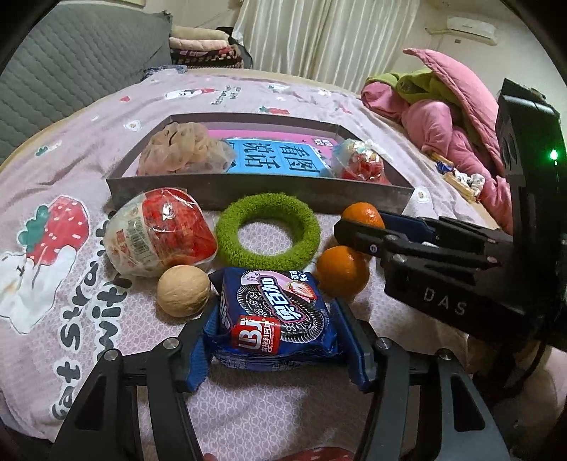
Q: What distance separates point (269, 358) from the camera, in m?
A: 0.083 m
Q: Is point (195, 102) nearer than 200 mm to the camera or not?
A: no
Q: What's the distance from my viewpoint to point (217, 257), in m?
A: 0.144 m
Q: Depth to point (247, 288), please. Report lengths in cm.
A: 10.0 cm
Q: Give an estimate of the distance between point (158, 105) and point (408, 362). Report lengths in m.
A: 0.588 m
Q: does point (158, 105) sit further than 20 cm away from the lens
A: yes
